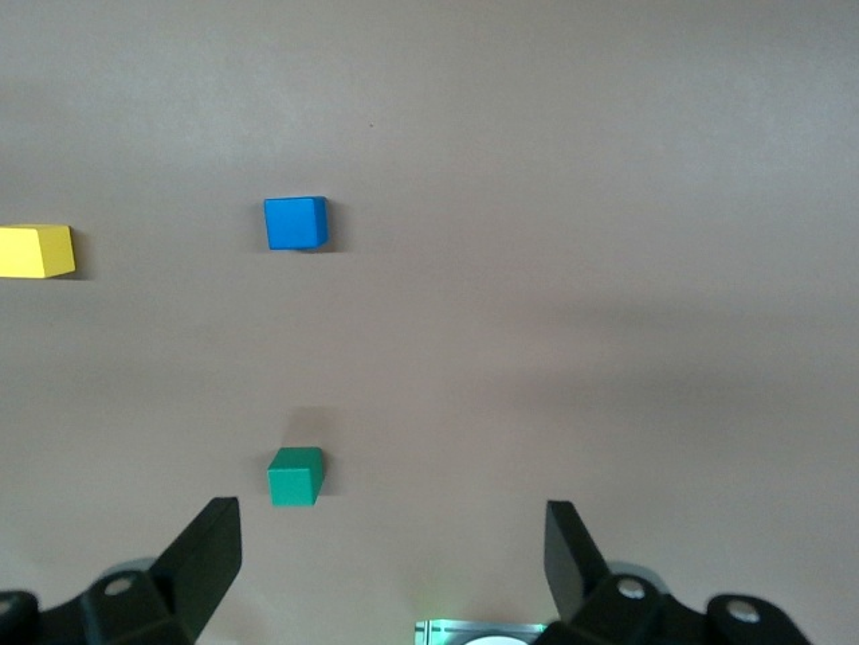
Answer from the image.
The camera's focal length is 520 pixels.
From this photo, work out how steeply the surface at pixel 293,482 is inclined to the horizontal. 1°
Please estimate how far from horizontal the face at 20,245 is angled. 7°
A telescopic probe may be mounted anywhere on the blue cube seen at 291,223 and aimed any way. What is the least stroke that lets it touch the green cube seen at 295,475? 24.3 centimeters
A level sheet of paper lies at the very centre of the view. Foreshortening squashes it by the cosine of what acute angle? 15°
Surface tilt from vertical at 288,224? 88°
